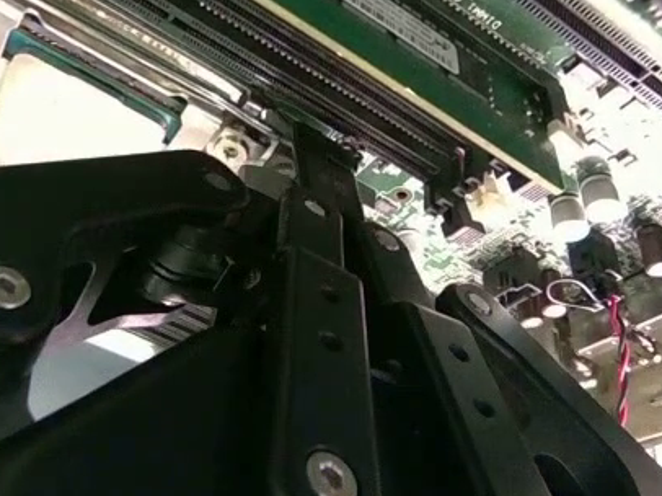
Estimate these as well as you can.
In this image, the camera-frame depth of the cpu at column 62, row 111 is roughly 14 cm.
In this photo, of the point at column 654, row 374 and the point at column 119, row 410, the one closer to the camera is the point at column 119, row 410.
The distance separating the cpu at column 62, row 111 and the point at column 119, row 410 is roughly 10 cm.
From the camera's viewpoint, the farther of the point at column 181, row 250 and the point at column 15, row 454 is the point at column 181, row 250.
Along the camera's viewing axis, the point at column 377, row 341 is 10 cm out.
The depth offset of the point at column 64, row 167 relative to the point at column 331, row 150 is -6 cm.
